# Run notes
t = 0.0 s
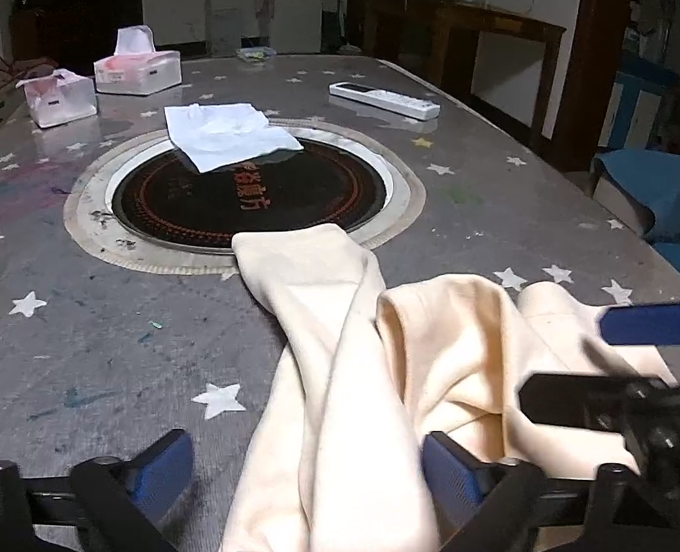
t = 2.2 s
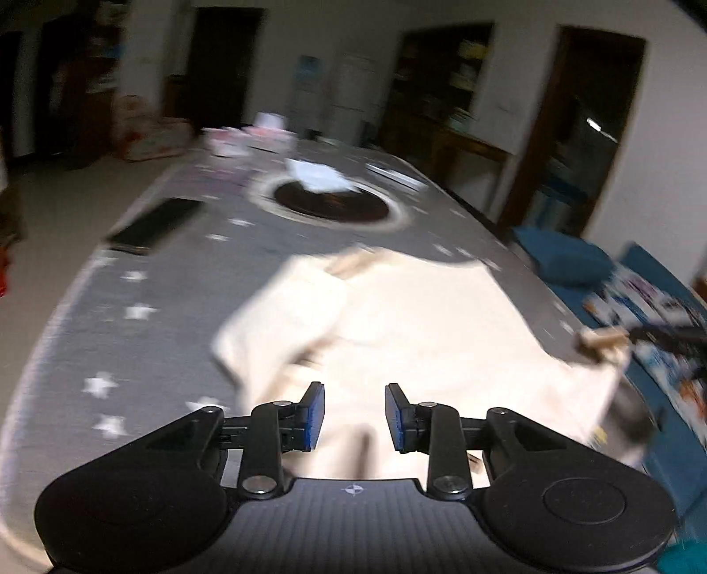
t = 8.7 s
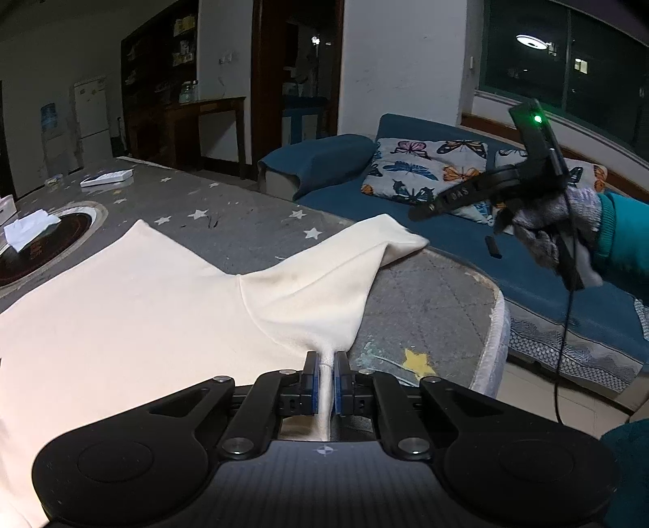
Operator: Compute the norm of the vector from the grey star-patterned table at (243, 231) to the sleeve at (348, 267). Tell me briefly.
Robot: Roughly 153 millimetres.
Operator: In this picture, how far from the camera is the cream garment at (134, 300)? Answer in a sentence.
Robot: It's roughly 215 millimetres from the lens.
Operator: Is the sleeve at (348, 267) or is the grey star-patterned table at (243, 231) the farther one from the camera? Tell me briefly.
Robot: The grey star-patterned table.
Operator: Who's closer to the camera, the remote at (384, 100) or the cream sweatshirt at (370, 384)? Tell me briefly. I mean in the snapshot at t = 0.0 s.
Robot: Should be the cream sweatshirt.
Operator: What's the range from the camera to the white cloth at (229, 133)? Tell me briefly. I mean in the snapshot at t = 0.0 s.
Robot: 482 millimetres, roughly.
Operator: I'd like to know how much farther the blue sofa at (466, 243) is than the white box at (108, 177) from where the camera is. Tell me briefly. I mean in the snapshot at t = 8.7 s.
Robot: About 503 millimetres.
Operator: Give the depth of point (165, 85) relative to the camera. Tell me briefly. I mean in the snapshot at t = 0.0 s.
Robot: Depth: 646 millimetres.
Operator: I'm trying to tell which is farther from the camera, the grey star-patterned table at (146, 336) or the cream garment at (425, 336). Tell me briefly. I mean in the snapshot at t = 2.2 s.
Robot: Looks like the cream garment.
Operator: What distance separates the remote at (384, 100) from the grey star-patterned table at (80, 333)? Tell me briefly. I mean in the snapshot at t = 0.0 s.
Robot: Looks like 485 millimetres.
